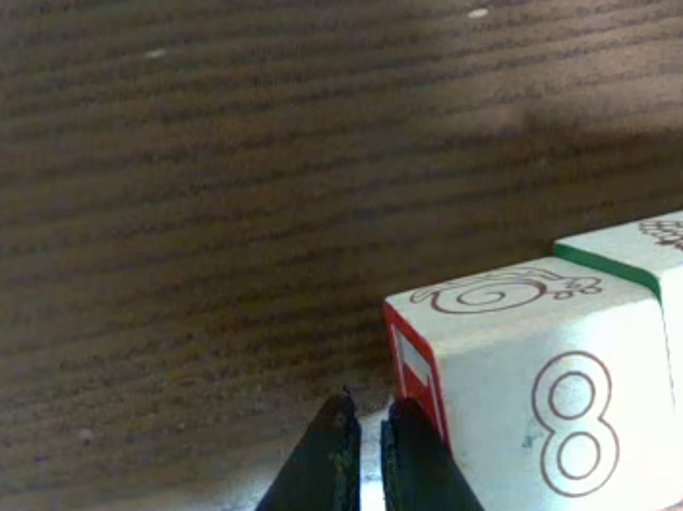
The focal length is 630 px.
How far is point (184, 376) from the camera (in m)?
0.098
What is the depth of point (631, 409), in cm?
8.1
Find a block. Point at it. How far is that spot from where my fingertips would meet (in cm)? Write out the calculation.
Where the fingertips would meet: at (367, 431), depth ≈ 9.5 cm
Block: at (531, 339), depth ≈ 7.8 cm
Forward = object depth - fingertip depth = 7.8 - 9.5 = -1.7 cm
Right of the fingertips ≈ 2.1 cm
Down from the fingertips ≈ -1.7 cm
Distance = √(forward² + right² + down²) = √((-1.7)² + 2.1² + (-1.7)²) = 3.2 cm
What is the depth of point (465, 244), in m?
0.105
